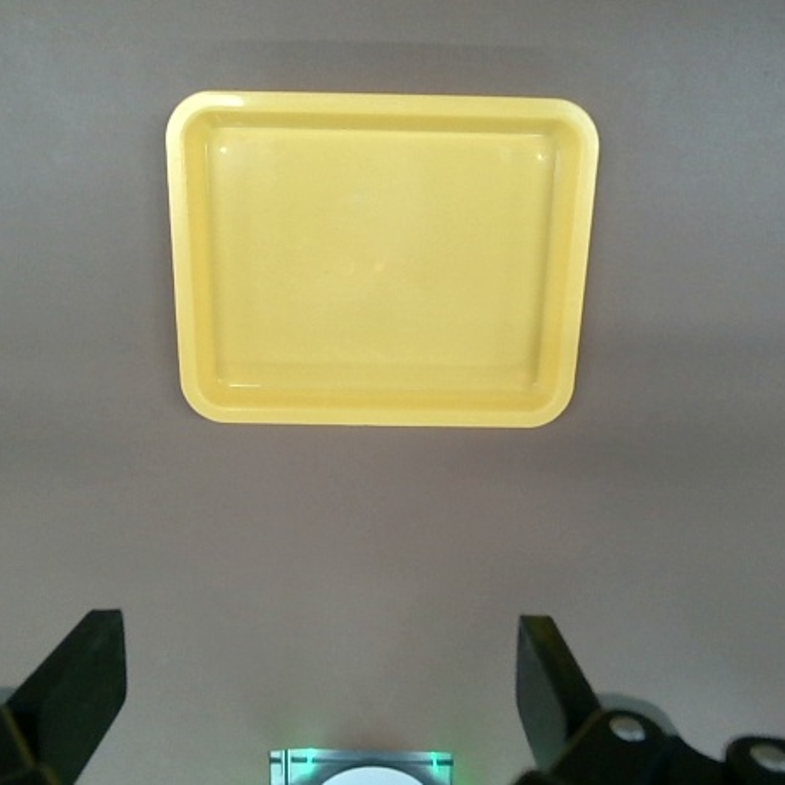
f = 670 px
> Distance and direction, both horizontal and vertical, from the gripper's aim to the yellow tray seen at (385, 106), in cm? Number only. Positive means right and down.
[2, -23]
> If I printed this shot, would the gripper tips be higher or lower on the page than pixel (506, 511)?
lower
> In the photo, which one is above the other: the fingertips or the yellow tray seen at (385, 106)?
the yellow tray seen at (385, 106)
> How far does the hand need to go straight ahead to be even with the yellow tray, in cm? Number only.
38
